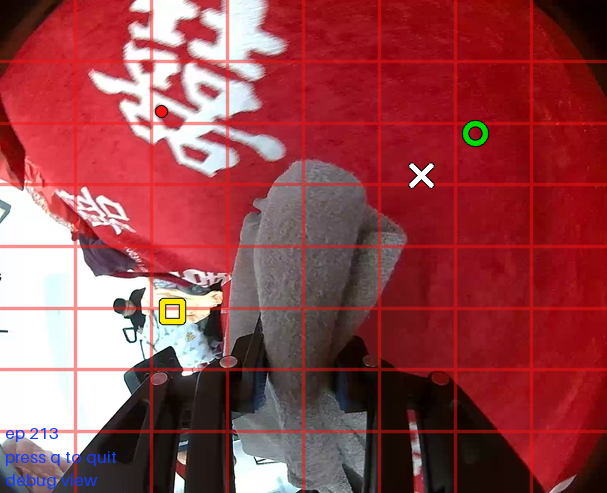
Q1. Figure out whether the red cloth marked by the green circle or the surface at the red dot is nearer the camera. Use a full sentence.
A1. Measured from the camera, the closer of the surface at the red dot and the red cloth marked by the green circle is the red cloth marked by the green circle.

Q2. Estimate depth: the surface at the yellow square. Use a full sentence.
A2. The estimated depth of the surface at the yellow square from the camera is 110.0 centimetres.

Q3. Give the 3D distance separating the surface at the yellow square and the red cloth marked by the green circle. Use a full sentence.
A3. distance from the surface at the yellow square to the red cloth marked by the green circle is roughly 131.8 centimetres

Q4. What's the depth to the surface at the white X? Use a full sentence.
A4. The surface at the white X is at a depth of 15.5 centimetres.

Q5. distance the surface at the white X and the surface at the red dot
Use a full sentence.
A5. The segment joining the surface at the white X and the surface at the red dot has a length of 22.3 centimetres.

